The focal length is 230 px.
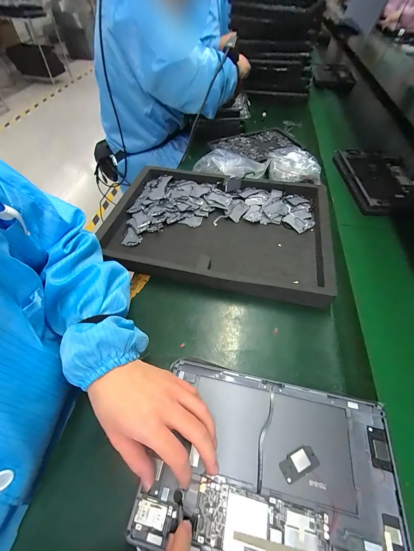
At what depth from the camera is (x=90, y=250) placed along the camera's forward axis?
1.067 ft

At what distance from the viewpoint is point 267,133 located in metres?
0.701

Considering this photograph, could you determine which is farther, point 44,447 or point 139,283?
point 139,283

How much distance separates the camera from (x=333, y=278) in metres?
0.359

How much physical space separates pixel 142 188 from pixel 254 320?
39.8cm

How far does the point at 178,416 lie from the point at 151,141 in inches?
31.99

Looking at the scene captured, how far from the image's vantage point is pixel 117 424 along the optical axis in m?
0.214

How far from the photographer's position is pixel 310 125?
2.574 feet

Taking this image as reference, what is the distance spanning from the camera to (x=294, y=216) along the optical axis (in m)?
0.473

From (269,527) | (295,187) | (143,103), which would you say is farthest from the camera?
(143,103)

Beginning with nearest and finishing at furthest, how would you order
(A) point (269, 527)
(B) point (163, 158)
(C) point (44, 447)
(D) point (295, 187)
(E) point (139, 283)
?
(A) point (269, 527), (C) point (44, 447), (E) point (139, 283), (D) point (295, 187), (B) point (163, 158)

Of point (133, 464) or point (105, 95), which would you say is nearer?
point (133, 464)

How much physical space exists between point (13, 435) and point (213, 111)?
30.28 inches

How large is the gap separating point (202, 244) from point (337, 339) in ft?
0.906

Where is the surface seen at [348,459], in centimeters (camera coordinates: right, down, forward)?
(15.2, 19.7, 24.3)

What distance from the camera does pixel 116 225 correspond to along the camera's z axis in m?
0.453

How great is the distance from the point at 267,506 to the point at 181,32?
0.835 metres

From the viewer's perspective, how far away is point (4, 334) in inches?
7.87

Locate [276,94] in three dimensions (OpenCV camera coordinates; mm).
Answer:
(277, -719, 899)

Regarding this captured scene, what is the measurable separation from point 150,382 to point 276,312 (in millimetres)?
226

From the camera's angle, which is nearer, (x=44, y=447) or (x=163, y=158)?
(x=44, y=447)

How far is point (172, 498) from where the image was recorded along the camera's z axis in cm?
22.7

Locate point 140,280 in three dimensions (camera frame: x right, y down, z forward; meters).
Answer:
(-0.121, 0.009, 0.410)
